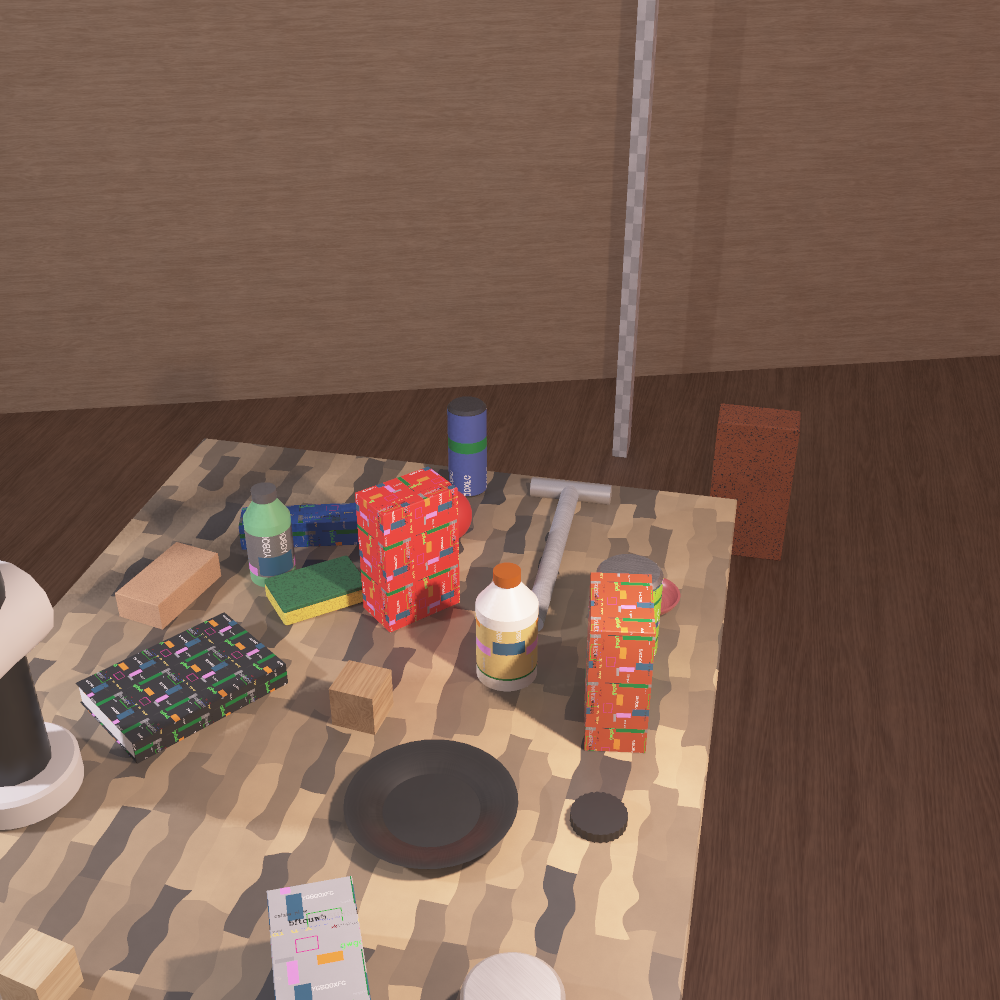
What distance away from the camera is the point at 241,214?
3566 millimetres

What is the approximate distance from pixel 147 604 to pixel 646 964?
711mm

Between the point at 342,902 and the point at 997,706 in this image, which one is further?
the point at 997,706

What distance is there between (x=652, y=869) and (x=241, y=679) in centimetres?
48.3

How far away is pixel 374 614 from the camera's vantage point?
1431 millimetres

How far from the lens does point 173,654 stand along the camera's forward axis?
1.334m

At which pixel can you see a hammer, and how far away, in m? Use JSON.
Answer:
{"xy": [560, 529], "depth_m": 1.552}

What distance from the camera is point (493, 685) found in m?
1.323

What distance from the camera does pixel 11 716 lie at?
1.119m

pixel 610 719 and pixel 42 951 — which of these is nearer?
pixel 42 951

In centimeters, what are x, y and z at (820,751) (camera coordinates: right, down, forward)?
(67.2, 52.7, 252.0)

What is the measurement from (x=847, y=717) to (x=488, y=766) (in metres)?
1.610

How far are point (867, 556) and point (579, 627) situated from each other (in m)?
1.913

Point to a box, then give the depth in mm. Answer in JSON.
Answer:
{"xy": [168, 585], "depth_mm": 1431}

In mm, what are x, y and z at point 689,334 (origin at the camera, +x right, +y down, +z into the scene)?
(626, -546, 3967)

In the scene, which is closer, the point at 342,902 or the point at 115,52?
the point at 342,902

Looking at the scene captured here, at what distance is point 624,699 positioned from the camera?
3.952 feet

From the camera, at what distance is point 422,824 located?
1.155 metres

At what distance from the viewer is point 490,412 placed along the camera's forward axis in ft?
12.487
